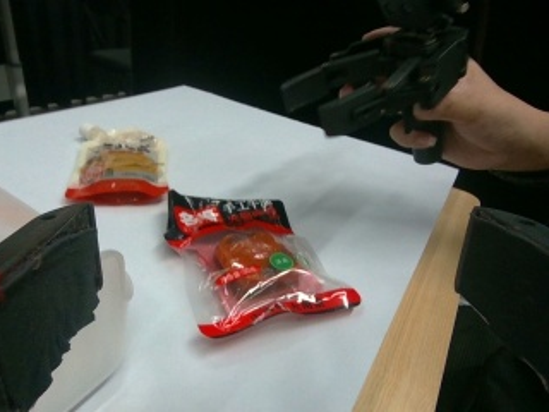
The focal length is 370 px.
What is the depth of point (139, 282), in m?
0.261
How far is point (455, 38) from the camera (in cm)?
26.5
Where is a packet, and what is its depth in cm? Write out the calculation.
Position in the image: (119, 174)
Edge pixels: (75, 162), (166, 171)
Apparent size = √((166 − 75)² + (171 − 162)²) = 91 px
Physical size ≈ 9.3 cm
Depth = focal length × physical size / apparent size = 370 × 9.3 / 91 = 37.8 cm
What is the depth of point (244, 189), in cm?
39.8
